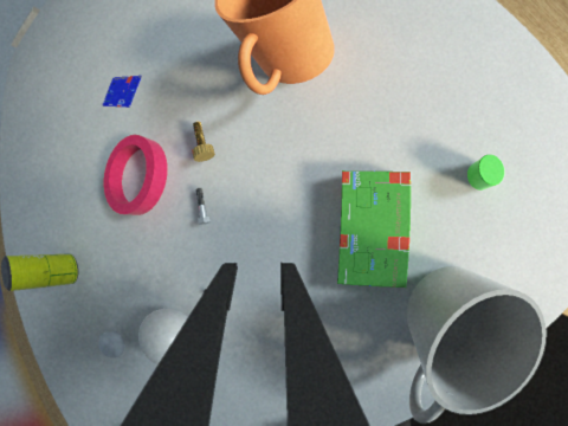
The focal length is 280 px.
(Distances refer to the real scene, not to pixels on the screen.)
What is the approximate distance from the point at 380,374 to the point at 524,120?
292 mm

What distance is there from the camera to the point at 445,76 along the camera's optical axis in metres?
0.223

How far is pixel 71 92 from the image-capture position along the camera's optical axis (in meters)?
0.424

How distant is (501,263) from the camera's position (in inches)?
7.84

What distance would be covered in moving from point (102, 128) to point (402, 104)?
43.1 cm

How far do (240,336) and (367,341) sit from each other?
0.429ft

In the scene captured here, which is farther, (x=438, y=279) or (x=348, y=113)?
(x=348, y=113)

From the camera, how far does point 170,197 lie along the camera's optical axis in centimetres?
31.0

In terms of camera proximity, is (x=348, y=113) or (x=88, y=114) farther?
(x=88, y=114)

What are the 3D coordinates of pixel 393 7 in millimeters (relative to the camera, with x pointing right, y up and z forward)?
(127, 235, 240)

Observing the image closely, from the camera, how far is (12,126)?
1.878ft

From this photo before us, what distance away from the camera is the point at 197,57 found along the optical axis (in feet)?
1.035

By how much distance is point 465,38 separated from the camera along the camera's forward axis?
214 millimetres

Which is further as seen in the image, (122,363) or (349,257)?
(122,363)

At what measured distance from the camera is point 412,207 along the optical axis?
0.230 m

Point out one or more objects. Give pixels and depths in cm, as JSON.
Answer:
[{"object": "box", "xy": [374, 228], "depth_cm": 21.9}, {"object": "mug", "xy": [473, 342], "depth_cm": 18.7}, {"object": "bolt", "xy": [201, 207], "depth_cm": 28.4}, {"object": "cylinder", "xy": [485, 172], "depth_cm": 18.3}, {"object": "ball", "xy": [160, 333], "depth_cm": 23.6}]

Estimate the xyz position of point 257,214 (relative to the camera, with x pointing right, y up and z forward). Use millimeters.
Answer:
(-26, -2, 275)

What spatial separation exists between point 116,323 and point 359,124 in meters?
0.412
